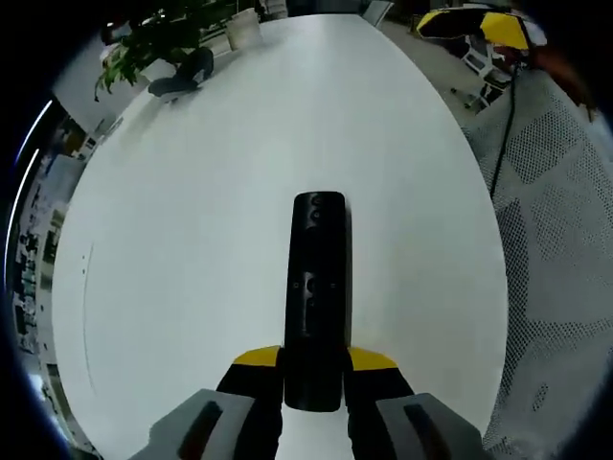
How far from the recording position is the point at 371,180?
0.160 meters

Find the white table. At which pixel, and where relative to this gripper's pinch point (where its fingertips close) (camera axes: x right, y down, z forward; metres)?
(211,230), offset (-0.091, -0.064, 0.037)

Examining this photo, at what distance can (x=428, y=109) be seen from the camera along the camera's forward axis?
0.186m

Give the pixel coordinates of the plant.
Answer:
(157,38)

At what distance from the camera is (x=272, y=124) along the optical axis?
0.195 meters

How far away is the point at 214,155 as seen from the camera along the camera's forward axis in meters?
0.190

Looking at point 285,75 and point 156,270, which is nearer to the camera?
point 156,270

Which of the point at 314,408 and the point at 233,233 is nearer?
the point at 314,408

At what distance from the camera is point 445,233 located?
0.460 ft

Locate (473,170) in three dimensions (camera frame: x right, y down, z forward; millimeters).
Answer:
(165, -80, 155)

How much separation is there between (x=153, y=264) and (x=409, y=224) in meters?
0.244

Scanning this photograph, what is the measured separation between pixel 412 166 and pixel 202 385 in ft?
0.886

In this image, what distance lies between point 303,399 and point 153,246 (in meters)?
0.202

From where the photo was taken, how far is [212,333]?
0.135 meters

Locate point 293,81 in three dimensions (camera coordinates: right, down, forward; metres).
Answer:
(-0.034, -0.241, 0.224)

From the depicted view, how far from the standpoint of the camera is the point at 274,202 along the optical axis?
6.39 inches

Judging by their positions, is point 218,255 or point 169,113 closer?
point 218,255

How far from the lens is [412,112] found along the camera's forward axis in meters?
0.184

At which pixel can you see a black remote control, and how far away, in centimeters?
[317,297], 11.7 centimeters

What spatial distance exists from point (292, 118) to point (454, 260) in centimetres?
21.5
